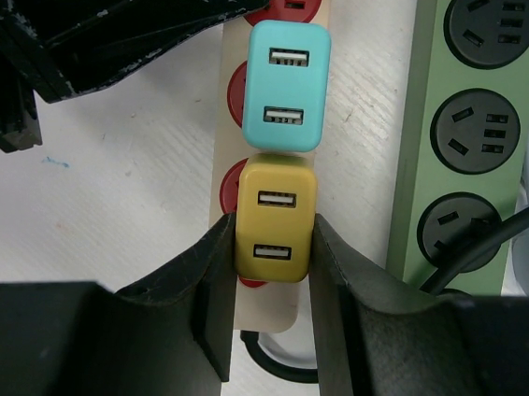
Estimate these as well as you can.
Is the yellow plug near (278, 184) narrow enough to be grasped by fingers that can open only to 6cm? yes
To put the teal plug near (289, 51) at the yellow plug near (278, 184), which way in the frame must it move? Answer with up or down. down
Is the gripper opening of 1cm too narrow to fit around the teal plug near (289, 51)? yes
